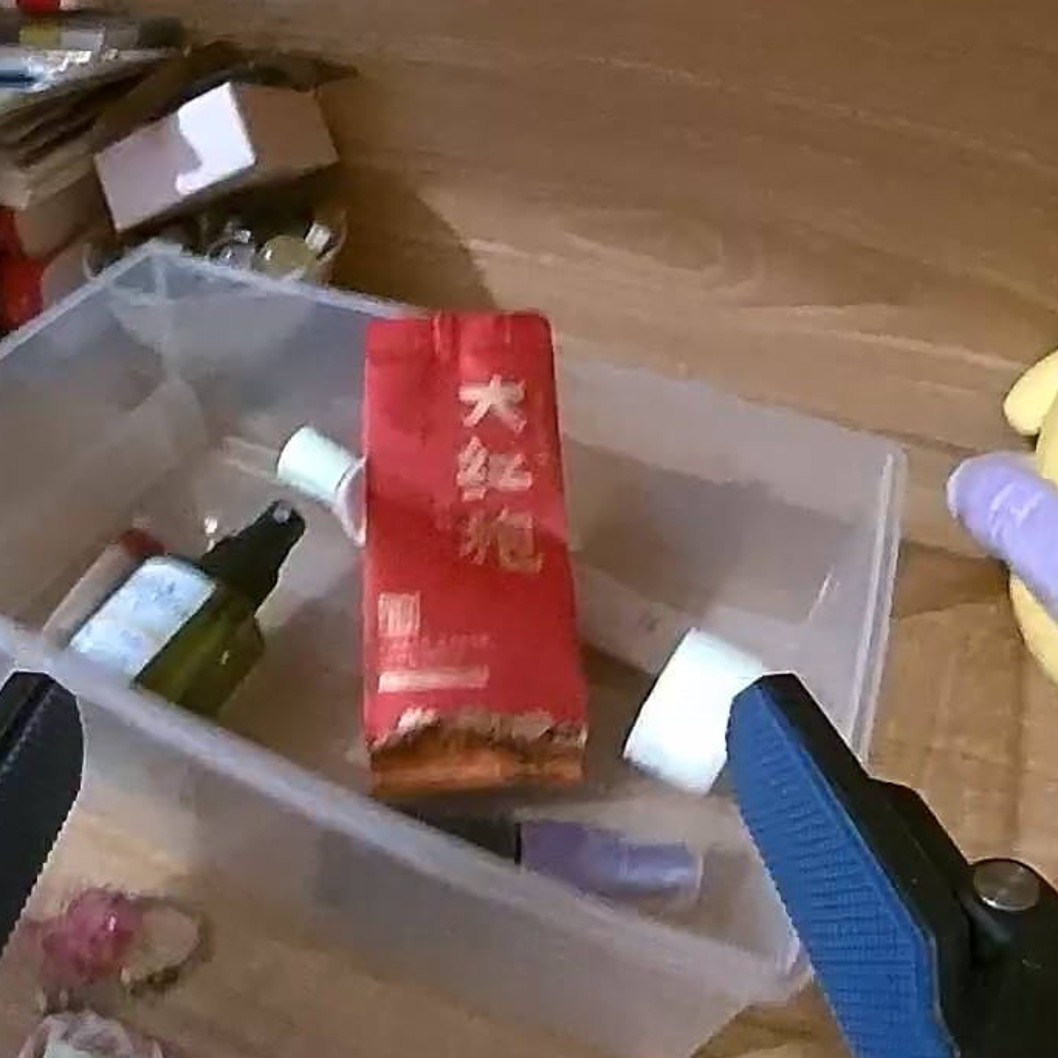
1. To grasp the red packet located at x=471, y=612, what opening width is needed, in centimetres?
5.4 cm.
